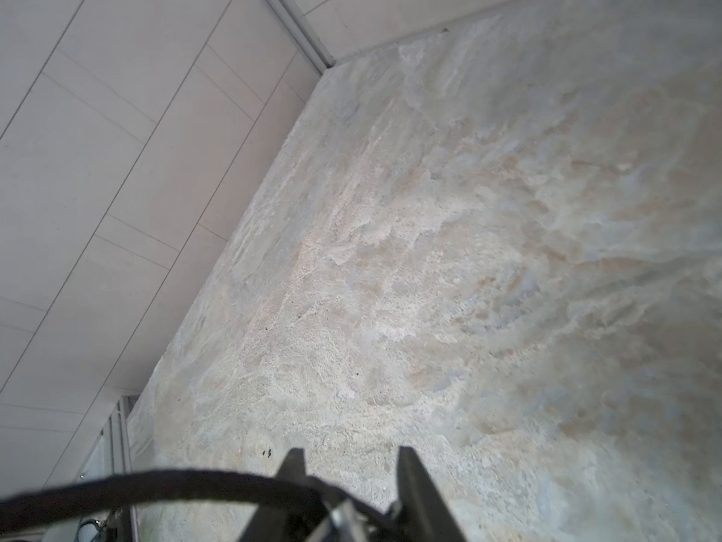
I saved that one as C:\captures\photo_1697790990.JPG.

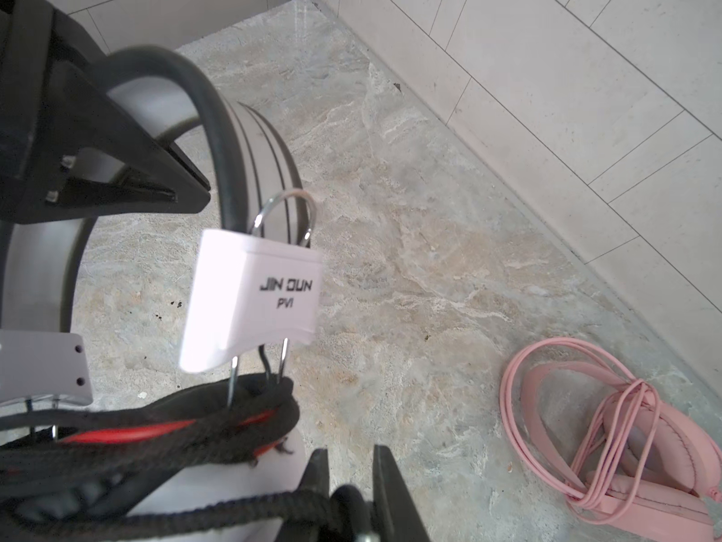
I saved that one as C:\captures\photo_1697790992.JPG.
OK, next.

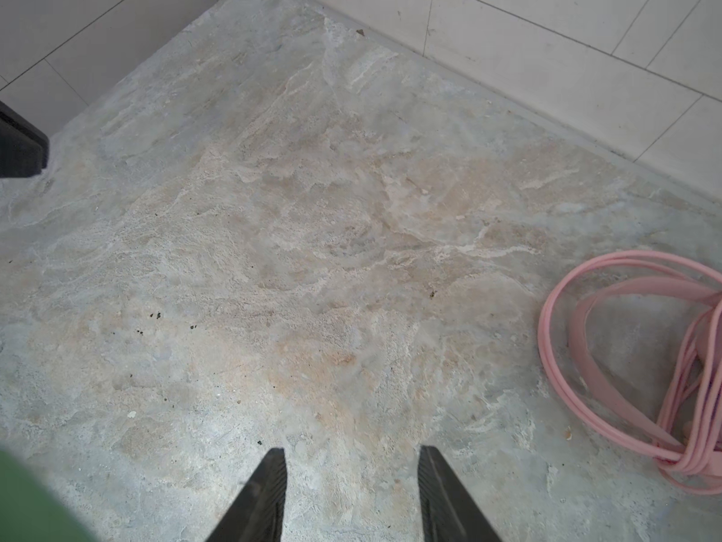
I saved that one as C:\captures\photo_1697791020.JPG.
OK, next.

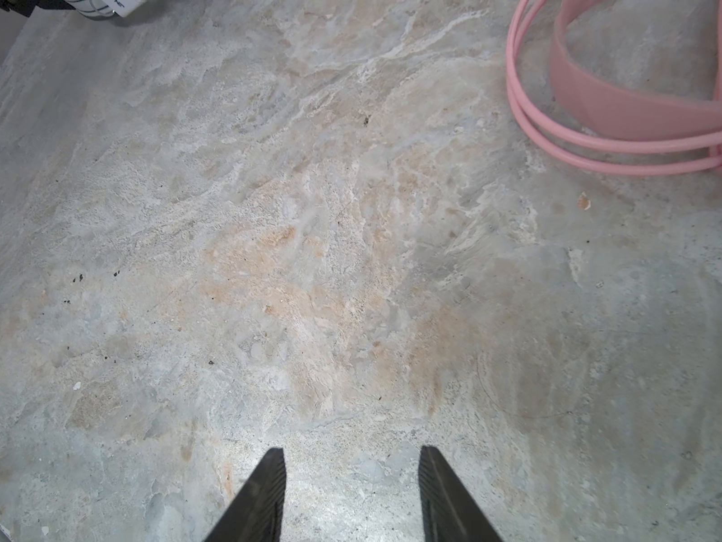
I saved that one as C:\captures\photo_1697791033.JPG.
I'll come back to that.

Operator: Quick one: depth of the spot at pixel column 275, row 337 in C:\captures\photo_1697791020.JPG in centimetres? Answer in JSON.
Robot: {"answer_cm": 33.4}
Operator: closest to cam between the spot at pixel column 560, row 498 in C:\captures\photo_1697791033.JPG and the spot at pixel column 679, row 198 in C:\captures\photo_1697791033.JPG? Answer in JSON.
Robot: {"answer": "spot at pixel column 560, row 498 in C:\\captures\\photo_1697791033.JPG"}
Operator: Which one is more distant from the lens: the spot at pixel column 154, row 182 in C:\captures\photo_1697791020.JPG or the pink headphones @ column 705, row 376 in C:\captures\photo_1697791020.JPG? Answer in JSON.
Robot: {"answer": "spot at pixel column 154, row 182 in C:\\captures\\photo_1697791020.JPG"}
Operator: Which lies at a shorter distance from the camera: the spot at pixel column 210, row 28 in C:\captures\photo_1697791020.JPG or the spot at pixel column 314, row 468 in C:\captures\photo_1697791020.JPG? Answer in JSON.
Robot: {"answer": "spot at pixel column 314, row 468 in C:\\captures\\photo_1697791020.JPG"}
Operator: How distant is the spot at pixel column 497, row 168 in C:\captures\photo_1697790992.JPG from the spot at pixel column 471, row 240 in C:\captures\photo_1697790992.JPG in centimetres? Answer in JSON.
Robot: {"answer_cm": 15.9}
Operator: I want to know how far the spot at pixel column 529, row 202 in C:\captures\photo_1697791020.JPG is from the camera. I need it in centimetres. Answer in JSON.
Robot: {"answer_cm": 38.5}
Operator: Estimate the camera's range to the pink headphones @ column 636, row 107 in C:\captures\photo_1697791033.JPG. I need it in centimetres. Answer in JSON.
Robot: {"answer_cm": 18.9}
